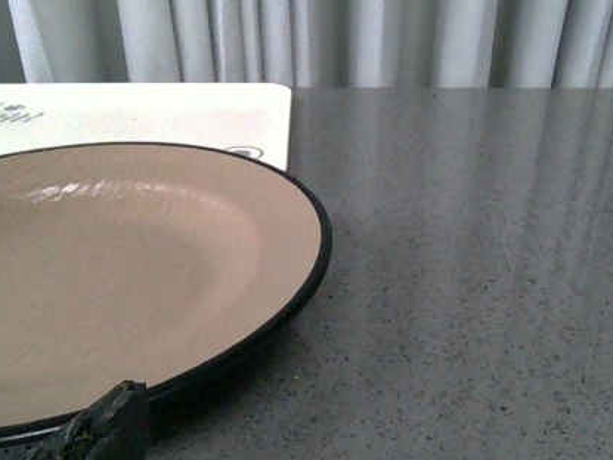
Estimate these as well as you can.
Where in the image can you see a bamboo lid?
Not found
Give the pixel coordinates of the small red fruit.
Not in frame
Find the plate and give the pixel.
(61, 274)
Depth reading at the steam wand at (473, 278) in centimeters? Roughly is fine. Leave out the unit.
Not found
